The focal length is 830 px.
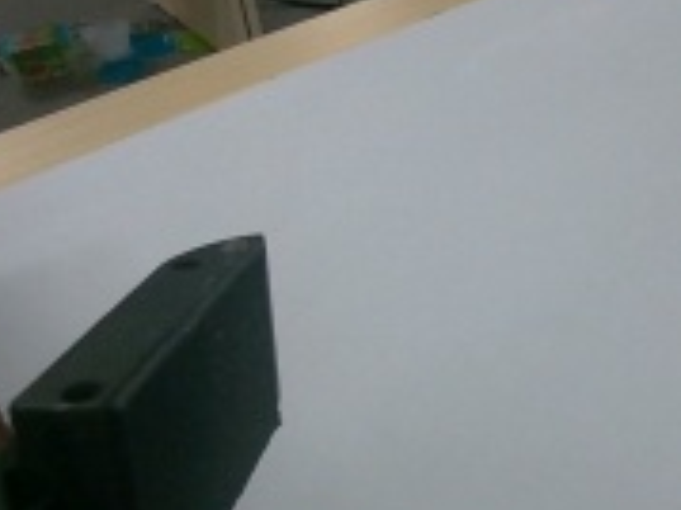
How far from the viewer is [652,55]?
0.462 metres

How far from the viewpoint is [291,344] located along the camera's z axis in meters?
0.334

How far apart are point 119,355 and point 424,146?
14.12 inches

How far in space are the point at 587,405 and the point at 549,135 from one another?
17.7cm

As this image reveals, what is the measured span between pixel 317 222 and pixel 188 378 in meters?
0.309

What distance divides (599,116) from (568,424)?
203 millimetres

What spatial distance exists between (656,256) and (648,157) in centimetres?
7.4

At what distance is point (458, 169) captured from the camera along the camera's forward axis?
406 mm

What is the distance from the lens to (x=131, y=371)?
76 millimetres

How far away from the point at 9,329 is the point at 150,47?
168.3cm

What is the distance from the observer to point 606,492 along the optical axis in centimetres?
25.9

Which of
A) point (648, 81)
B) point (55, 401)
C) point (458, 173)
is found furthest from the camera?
point (648, 81)

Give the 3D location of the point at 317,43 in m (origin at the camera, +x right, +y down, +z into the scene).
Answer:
(-0.013, -0.143, 0.569)

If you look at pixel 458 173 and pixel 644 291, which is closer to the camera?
pixel 644 291

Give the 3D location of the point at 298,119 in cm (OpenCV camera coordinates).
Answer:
(-2.1, -7.4, 46.2)

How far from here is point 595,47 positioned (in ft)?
1.572

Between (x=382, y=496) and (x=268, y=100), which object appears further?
(x=268, y=100)

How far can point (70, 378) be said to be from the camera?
0.248ft

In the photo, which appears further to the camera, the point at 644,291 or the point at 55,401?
the point at 644,291

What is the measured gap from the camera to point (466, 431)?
0.287 m

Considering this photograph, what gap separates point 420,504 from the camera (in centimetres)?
27.0

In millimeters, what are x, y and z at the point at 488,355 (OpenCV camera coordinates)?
(57, 38, 311)

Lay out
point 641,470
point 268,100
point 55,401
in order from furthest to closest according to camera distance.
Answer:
1. point 268,100
2. point 641,470
3. point 55,401
